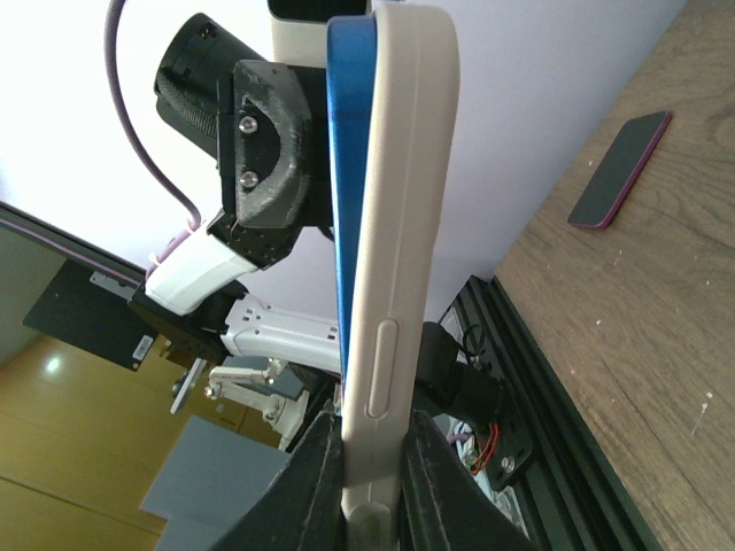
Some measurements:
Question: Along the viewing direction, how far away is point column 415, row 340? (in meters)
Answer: 0.070 meters.

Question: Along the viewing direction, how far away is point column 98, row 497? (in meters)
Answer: 3.132 meters.

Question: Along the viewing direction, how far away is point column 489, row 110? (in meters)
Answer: 0.685 meters.

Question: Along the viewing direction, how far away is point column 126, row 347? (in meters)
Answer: 0.921 meters.

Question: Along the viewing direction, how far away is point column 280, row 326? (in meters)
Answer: 0.499 meters.

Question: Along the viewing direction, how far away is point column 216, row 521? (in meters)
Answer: 3.286 meters.

